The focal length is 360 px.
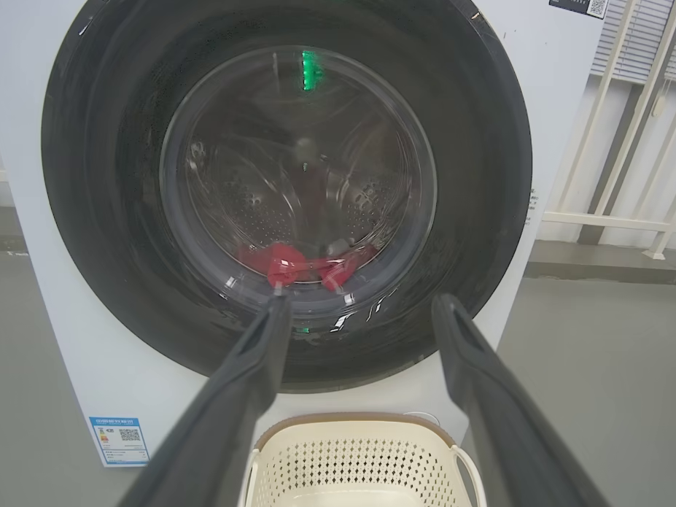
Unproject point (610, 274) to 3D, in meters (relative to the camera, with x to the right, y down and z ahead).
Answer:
(1.191, 0.093, 1.465)

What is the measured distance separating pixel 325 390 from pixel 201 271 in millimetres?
225

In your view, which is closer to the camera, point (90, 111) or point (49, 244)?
point (90, 111)

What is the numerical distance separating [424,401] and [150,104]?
0.539 metres

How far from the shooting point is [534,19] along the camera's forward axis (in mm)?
355

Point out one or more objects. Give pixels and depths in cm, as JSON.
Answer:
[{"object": "empty cream basket", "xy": [361, 460], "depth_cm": 56.6}]

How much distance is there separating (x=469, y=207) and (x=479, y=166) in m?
0.046

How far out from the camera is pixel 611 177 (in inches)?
59.99

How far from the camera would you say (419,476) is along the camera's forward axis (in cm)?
55.5

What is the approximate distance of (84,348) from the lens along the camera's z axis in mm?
465

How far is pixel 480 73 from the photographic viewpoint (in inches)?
13.10

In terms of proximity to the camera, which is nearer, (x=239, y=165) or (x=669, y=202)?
(x=239, y=165)

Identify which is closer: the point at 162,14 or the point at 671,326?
the point at 162,14

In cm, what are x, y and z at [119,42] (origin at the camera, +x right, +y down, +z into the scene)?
(-18.4, -17.7, 31.3)

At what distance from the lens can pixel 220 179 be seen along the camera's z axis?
0.461 m

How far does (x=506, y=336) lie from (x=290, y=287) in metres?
0.809

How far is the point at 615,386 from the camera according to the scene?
861mm

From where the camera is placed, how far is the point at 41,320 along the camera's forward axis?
932 mm
